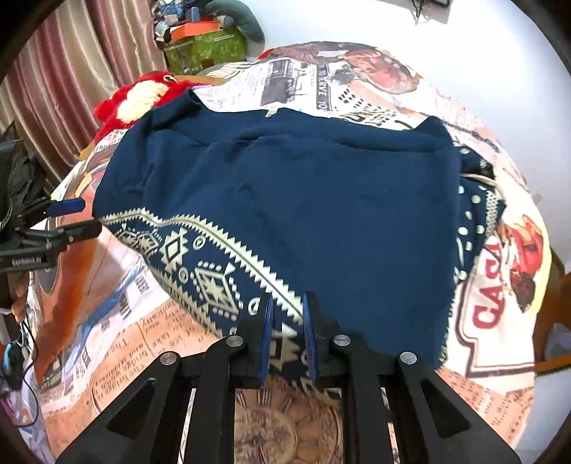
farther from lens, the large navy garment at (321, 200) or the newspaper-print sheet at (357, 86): newspaper-print sheet
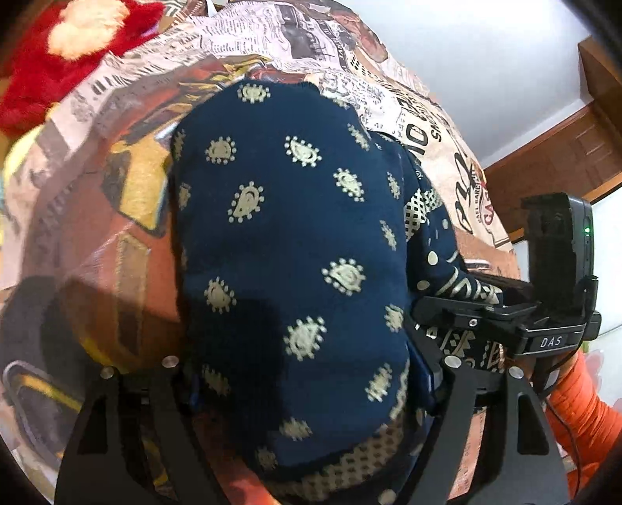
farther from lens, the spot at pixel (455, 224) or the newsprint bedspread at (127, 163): spot at pixel (455, 224)
